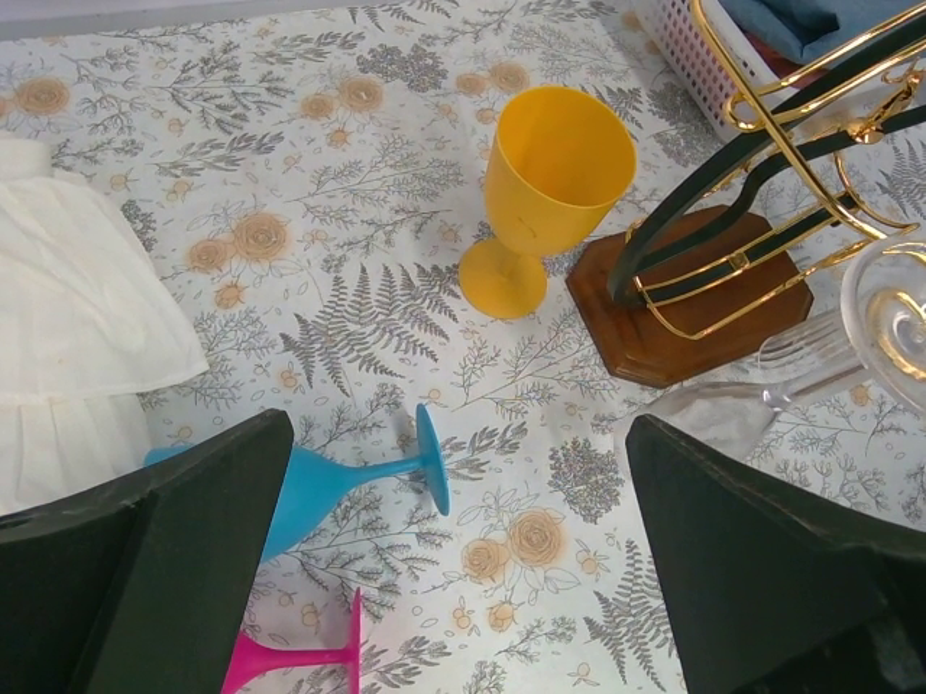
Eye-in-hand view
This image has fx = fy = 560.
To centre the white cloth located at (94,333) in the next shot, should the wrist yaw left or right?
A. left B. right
A. left
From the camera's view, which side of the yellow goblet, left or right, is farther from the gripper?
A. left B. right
B. right
